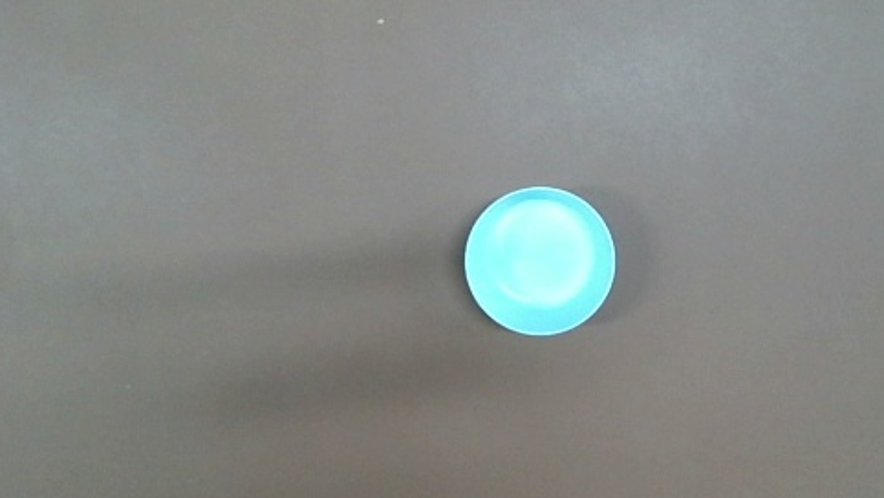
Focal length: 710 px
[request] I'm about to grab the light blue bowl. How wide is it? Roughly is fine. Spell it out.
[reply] Five inches.
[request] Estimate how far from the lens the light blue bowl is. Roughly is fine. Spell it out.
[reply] Twenty-four inches.
